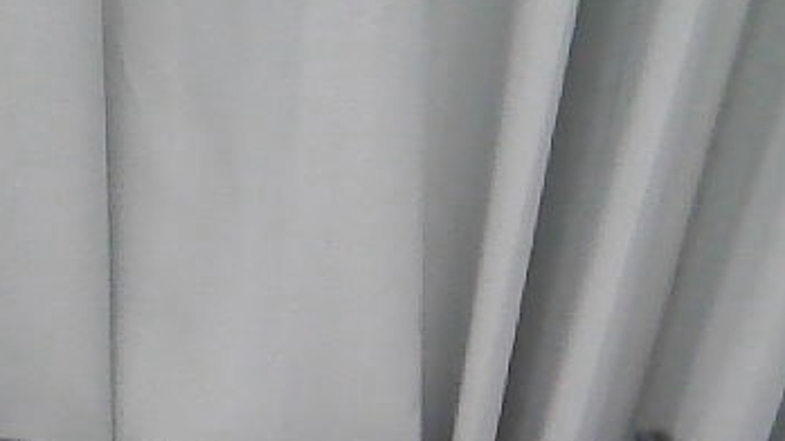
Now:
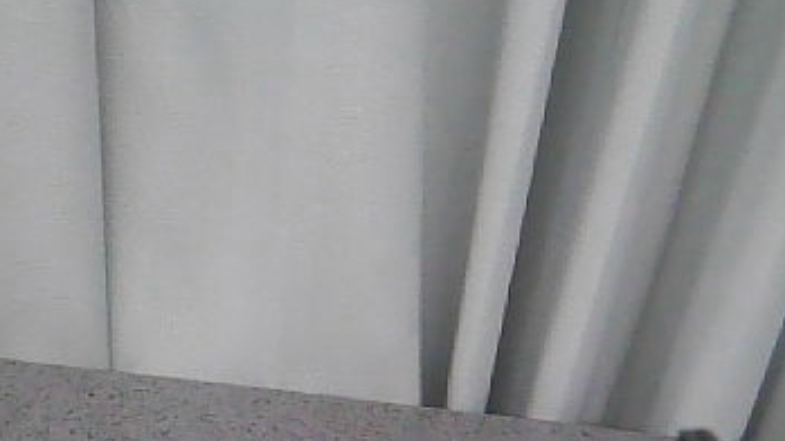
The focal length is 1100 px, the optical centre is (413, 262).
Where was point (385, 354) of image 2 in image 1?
[386, 431]
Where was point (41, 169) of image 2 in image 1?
[49, 250]
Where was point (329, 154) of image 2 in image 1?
[331, 234]
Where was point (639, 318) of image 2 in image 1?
[639, 394]
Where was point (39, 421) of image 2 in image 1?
out of view
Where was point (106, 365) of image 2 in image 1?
out of view
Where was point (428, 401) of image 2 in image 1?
out of view
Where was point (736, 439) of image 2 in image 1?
out of view
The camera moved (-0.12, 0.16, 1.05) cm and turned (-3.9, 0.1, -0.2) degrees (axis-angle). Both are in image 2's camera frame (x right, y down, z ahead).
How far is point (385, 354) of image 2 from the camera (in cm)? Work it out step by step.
Match in image 1: (386, 431)
Lens distortion: small
With the camera's turn undone = (386, 431) rotated by (3.9, -0.1, 0.2) degrees = (384, 355)
Parallax in x = 384 - 385 = -1 px, too small to triangulate
Estimated depth ≈ 68.1 cm
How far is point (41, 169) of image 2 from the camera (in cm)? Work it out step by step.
Match in image 1: (49, 250)
Lens distortion: small
With the camera's turn undone = (49, 250) rotated by (3.9, -0.1, 0.2) degrees = (46, 174)
Parallax in x = 46 - 41 = 5 px, too small to triangulate
Estimated depth ≈ 59.5 cm
